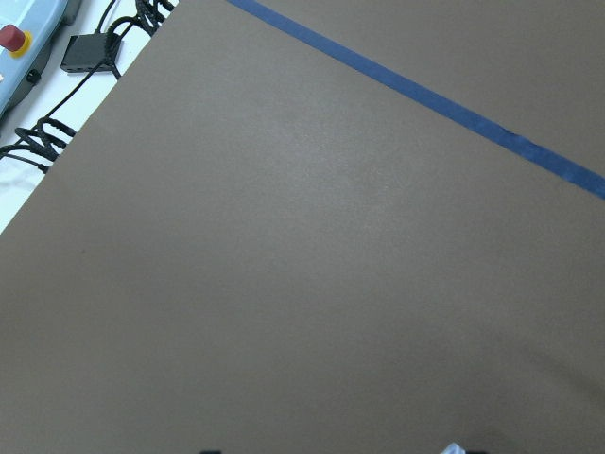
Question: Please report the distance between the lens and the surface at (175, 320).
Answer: 27.3 cm.

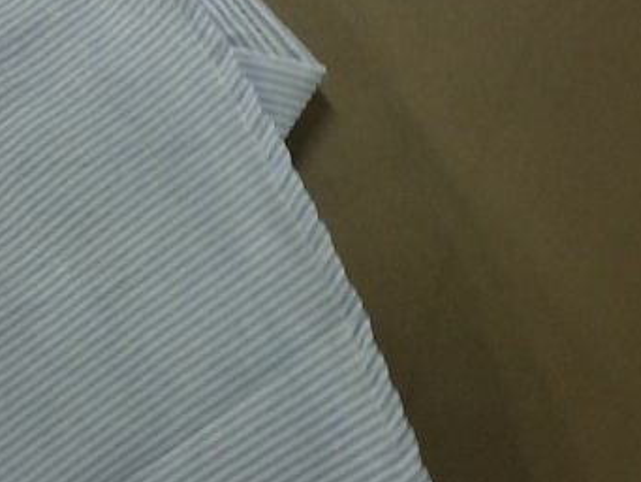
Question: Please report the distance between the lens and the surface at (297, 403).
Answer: 20.1 cm.

